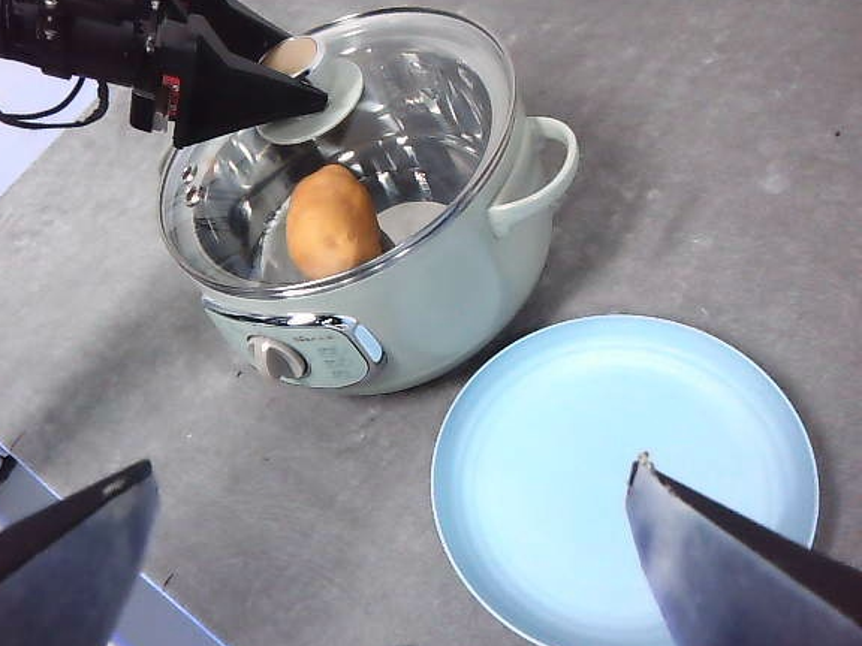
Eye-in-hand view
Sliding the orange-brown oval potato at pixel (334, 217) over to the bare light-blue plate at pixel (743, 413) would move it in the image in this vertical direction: down.
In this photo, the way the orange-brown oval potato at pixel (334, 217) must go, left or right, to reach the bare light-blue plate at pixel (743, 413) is right.
